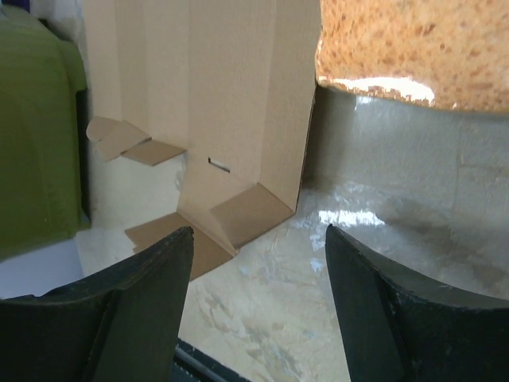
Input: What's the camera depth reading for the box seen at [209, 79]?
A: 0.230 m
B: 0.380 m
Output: A
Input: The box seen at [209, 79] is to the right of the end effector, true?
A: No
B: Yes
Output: A
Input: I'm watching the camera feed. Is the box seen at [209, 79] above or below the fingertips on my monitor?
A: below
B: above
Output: B
